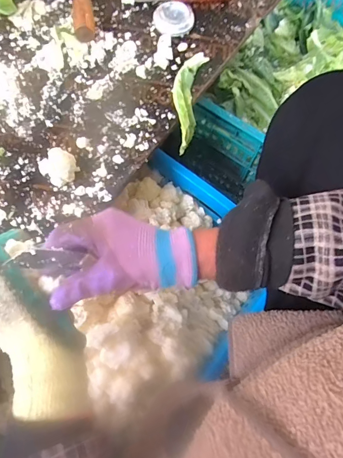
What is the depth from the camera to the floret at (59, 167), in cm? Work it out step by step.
Edge pixels: (47, 152), (74, 178)
Physical span across the view ≈ 5.0 cm
Apparent span = √((74 − 47)² + (178 − 152)²) = 37 px
Focal length ≈ 360 px
Depth = focal length × physical span ÷ apparent span = 360 × 5.0 ÷ 37 = 48.6 cm
